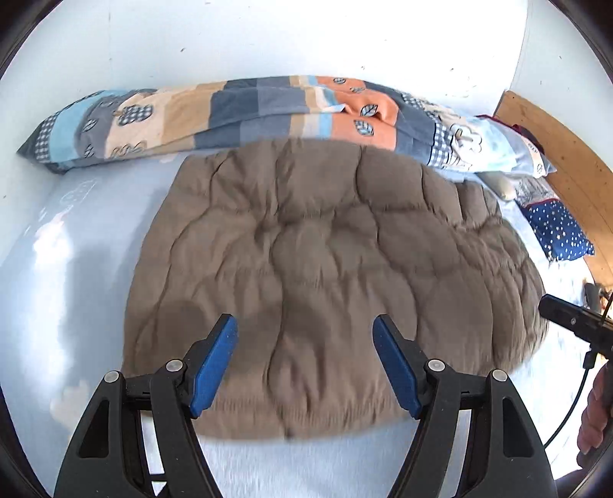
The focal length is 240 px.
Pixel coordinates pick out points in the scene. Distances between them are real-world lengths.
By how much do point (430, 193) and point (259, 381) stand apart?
0.869 feet

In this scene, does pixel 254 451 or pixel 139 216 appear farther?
pixel 139 216

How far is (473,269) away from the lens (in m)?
0.196

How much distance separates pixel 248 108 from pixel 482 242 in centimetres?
51.3

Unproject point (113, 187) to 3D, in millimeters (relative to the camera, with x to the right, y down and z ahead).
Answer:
(-426, -153, 382)

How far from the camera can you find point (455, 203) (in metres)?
0.264

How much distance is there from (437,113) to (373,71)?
0.384m

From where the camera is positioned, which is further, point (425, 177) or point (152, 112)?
point (152, 112)

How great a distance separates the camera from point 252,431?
0.142 metres

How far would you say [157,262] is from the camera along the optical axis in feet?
0.662

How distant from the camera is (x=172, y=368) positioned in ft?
0.222

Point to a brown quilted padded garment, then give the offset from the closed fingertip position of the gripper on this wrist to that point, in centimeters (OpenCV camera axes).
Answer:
[326,276], offset (1.6, -1.9, 4.8)

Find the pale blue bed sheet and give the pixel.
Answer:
(77, 249)

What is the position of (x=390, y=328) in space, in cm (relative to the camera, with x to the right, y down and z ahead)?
(3.8, 3.3, 9.7)

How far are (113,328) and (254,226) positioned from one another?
0.222m

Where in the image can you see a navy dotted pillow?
[559, 233]

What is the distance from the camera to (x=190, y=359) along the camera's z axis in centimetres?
7.5

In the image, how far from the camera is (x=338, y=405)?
146 millimetres

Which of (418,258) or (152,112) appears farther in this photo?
(152,112)

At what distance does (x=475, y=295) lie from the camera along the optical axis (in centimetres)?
17.5

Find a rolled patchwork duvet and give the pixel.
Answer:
[249,115]
